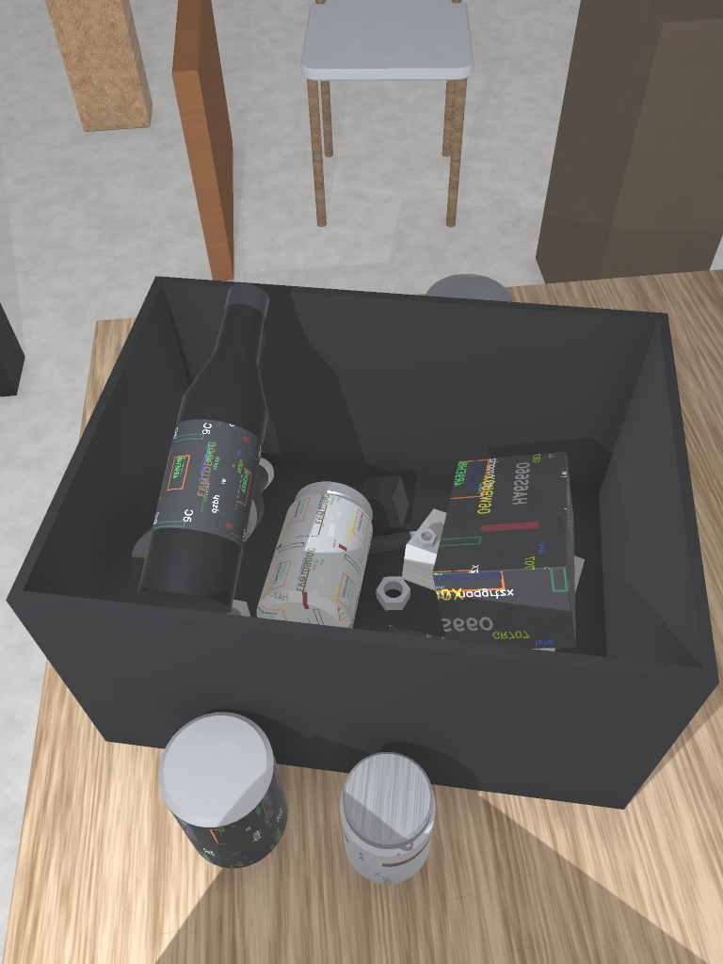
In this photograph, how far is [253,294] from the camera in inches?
23.22

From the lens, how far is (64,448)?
1.908 meters

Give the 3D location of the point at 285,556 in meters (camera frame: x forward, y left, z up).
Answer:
(0.645, 0.059, -0.059)

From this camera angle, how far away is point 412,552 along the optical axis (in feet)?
2.085

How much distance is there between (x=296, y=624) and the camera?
46.3cm

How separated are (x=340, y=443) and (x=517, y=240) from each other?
177.9 centimetres

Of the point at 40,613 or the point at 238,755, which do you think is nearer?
the point at 40,613

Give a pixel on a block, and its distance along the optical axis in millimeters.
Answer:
(386,501), 731 millimeters

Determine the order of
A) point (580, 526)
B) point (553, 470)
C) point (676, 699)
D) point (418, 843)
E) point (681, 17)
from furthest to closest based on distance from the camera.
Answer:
point (681, 17) > point (580, 526) > point (553, 470) > point (418, 843) > point (676, 699)

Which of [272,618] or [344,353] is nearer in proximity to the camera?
[272,618]

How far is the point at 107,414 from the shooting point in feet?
1.889

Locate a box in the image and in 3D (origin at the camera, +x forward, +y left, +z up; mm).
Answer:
[508, 554], at (543, -97, -48)

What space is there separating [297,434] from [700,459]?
0.399 meters

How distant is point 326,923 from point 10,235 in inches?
92.77

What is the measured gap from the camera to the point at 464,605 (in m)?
0.548

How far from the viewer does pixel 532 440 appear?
0.740 meters

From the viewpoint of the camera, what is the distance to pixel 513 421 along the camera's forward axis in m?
0.724

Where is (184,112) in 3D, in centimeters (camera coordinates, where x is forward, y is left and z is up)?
(189.7, 40.9, 85.2)

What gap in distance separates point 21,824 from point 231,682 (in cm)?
108.9
